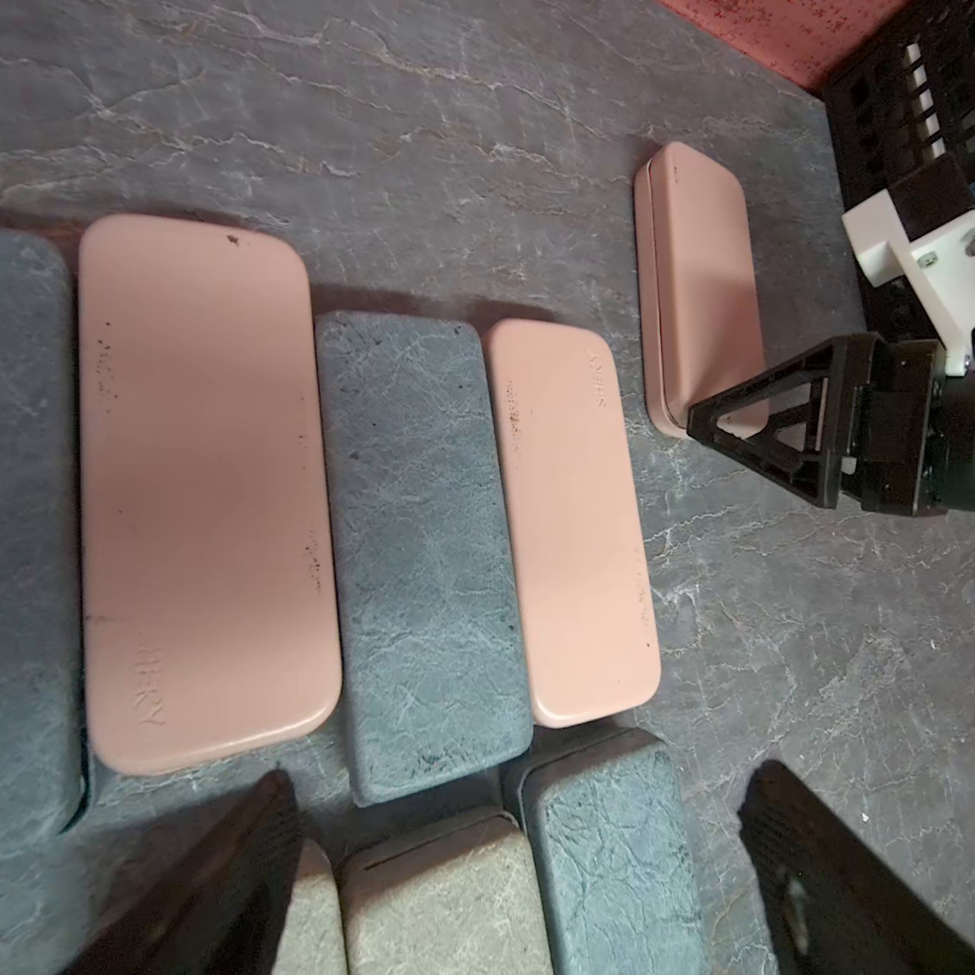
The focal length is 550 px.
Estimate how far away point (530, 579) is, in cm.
22.2
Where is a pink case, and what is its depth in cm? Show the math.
Pixel: (211, 628)
Edges: (199, 223), (215, 758)
Size in pixels = √((215 − 199)² + (758 − 223)²) = 535 px
Actual size ≈ 16.2 cm
Depth = focal length × actual size ÷ size in pixels = 550 × 16.2 ÷ 535 = 16.7 cm
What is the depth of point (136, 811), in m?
0.173
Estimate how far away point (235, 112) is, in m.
0.235
